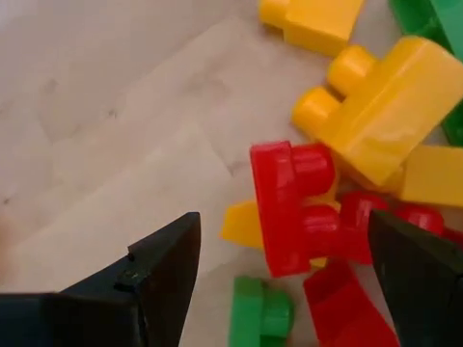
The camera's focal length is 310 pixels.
Input: the glossy yellow-orange plastic brick seen at (404, 90) how wide
Options: 1.9 cm | 6.3 cm | 2.8 cm | 4.2 cm
Output: 6.3 cm
Input: Estimate how far the yellow block seen at (441, 182) lies from the red block seen at (350, 324) in the physical scene.
Options: 18.4 cm | 39.0 cm | 8.7 cm | 4.1 cm
Output: 8.7 cm
Input: Estimate the distance between the camera and the red block seen at (350, 324).
Options: 15.3 cm | 24.5 cm
Output: 15.3 cm
